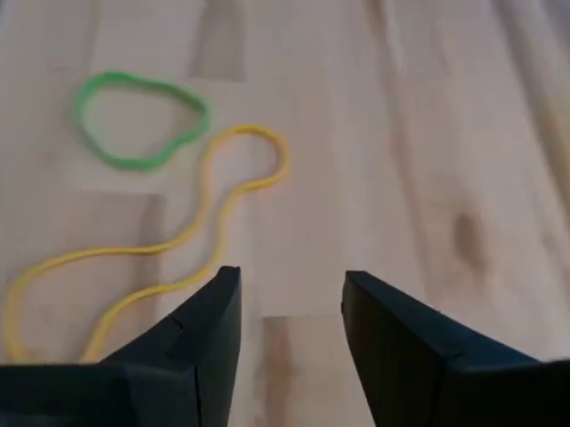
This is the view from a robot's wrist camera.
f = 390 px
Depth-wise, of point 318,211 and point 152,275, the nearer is point 152,275.
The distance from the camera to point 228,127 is 19.9cm.
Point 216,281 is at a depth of 9.3cm.
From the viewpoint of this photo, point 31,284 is 15.1cm away.
